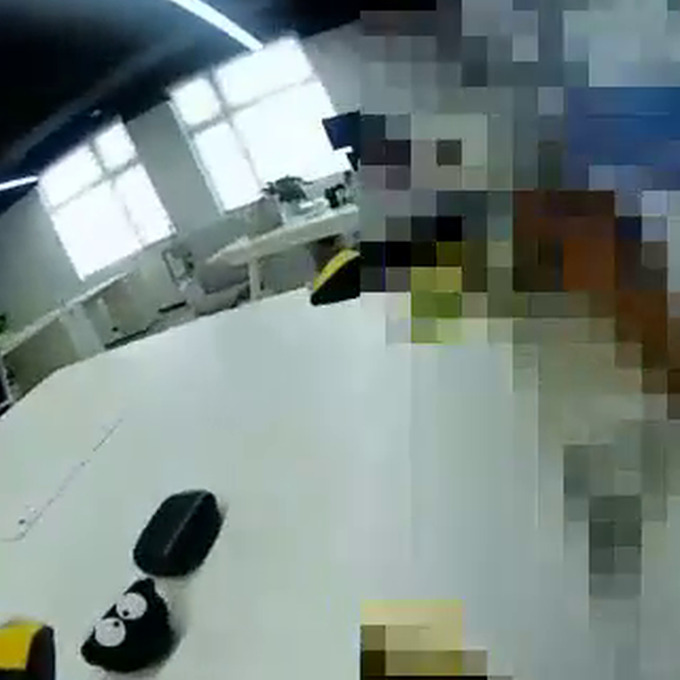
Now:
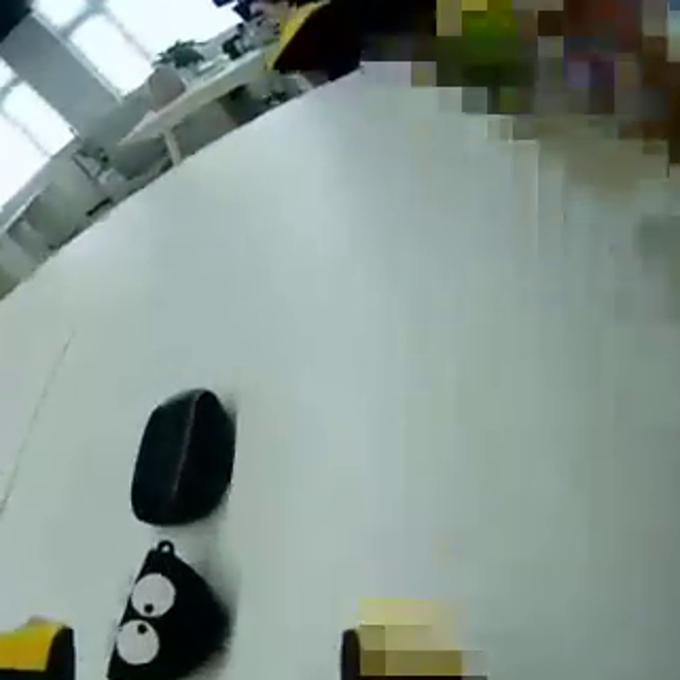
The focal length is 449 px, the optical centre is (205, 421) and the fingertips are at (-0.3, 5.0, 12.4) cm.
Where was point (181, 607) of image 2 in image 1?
[147, 620]
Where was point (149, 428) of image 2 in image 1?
[160, 509]
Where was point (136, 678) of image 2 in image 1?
[100, 661]
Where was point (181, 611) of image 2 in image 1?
[146, 622]
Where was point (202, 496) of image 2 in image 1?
[183, 562]
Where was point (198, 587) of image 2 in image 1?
[162, 614]
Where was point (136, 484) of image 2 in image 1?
[140, 541]
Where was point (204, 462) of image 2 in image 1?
[191, 541]
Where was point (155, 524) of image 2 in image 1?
[145, 570]
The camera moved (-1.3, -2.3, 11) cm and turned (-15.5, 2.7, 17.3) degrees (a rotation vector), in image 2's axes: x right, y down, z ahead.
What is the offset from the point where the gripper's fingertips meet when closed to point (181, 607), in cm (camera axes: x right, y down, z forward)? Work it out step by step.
In image 1: (147, 620)
Lens distortion: too large to triangulate
Estimated depth ≈ 19.6 cm
Right of the camera ≈ -1.1 cm
Down from the camera ≈ 8.7 cm
From the fingertips = (right, down, depth) - fingertips = (-1.1, 8.7, 19.6) - (-0.3, 5.0, 12.4) = (-0.8, 3.7, 7.2) cm
Between the fingers? no
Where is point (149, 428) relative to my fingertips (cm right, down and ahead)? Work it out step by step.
In image 1: (160, 509)
Lens distortion: small
Without the rotation = (160, 509) rotated by (15.5, -2.7, -17.3) degrees = (150, 401)
Shift in y = 401 - 428 = -27 px
Pixels from centre = 401 - 421 = -20 px
Depth = (focal length * move down - pixels from centre * move ahead) / shift = (449 * (-2.3) - (-20) * 11) / (-27) = (-1032.7 - (-220)) / (-27) = -812.7 / (-27) = 30.1 cm
Right of the camera = (x - centre x) * depth / focal length = (149 - 205) * 30.1 / 449 = -3.8 cm
Down from the camera = (y - centre y) * depth / focal length = (428 - 421) * 30.1 / 449 = 0.5 cm
From the fingertips = (right, down, depth) - fingertips = (-3.8, 0.5, 30.1) - (-0.3, 5.0, 12.4) = (-3.5, -4.5, 17.7) cm
Between the fingers? no
